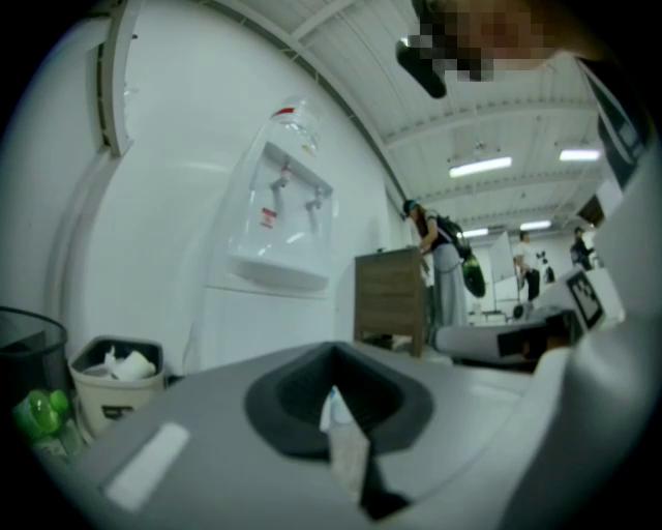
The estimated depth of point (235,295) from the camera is 9.1 inches.
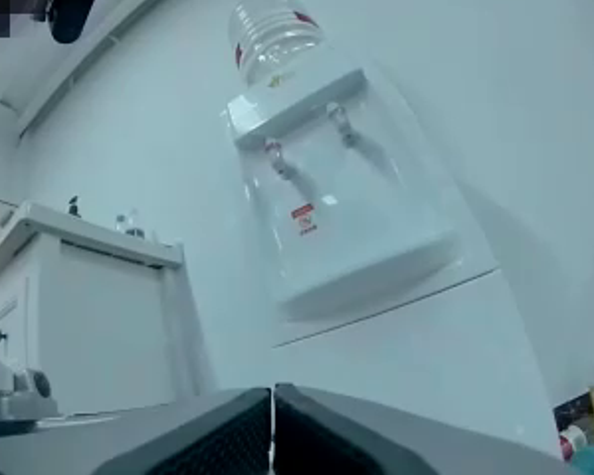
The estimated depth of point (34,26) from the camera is 57.1 inches.
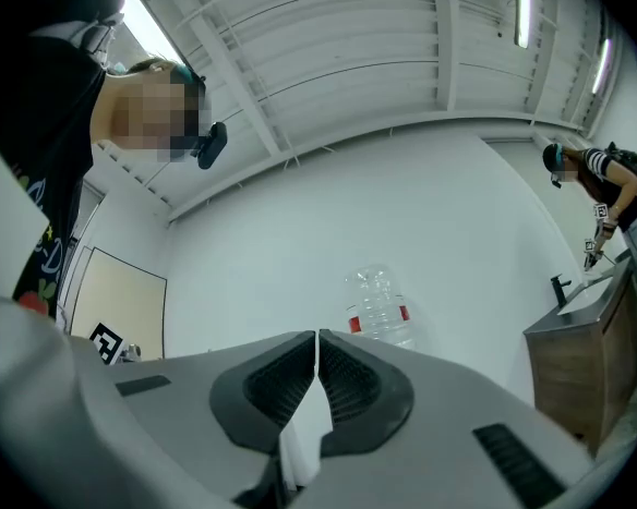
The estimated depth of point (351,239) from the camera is 41.2 inches.
